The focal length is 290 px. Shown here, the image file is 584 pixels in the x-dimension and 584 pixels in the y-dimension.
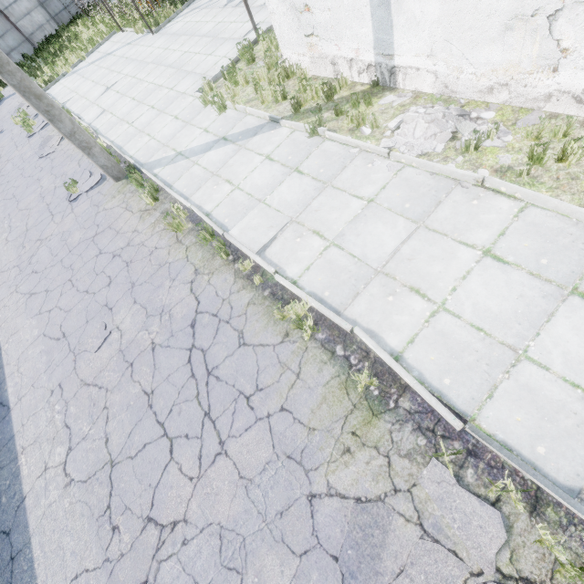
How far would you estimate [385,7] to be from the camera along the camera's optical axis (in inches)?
207

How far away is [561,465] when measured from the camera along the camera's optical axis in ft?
9.27

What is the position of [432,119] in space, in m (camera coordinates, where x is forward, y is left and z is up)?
(5.20, -2.51, 3.08)

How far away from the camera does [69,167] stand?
10758 mm

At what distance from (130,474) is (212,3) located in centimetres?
1929

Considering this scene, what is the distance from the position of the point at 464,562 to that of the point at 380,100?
757cm

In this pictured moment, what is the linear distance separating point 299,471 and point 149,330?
374 cm

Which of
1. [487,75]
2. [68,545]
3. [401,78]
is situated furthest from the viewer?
[401,78]

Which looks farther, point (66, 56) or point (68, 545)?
point (66, 56)

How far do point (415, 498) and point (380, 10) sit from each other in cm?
771

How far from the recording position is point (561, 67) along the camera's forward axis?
421cm

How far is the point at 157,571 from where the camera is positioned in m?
3.63

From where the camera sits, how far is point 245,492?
369 centimetres

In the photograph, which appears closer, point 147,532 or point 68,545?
point 147,532

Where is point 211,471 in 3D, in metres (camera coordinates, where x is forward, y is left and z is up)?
(3.96, 1.09, -2.43)

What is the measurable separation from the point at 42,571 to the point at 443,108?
383 inches

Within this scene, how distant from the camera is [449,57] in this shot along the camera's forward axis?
5.14 metres

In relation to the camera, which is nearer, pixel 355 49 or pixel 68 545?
pixel 68 545

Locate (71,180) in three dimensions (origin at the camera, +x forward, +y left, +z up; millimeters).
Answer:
(9703, 7323, 3714)

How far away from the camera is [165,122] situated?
9.62 metres

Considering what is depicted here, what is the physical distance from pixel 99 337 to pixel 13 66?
20.7 feet

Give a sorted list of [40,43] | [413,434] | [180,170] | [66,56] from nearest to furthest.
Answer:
[413,434], [180,170], [66,56], [40,43]

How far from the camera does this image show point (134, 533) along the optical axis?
3936mm
